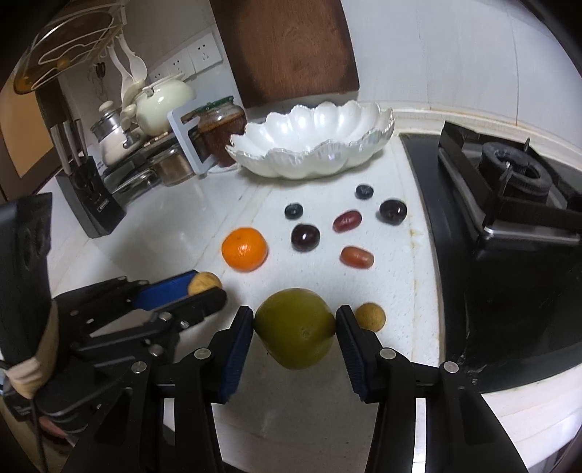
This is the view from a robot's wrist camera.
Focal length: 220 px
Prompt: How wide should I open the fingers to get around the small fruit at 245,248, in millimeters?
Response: 43

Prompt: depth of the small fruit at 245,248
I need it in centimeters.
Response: 20.5

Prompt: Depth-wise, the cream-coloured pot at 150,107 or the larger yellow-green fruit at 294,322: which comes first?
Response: larger yellow-green fruit

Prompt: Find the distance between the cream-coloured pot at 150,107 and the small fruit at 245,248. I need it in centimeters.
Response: 43.6

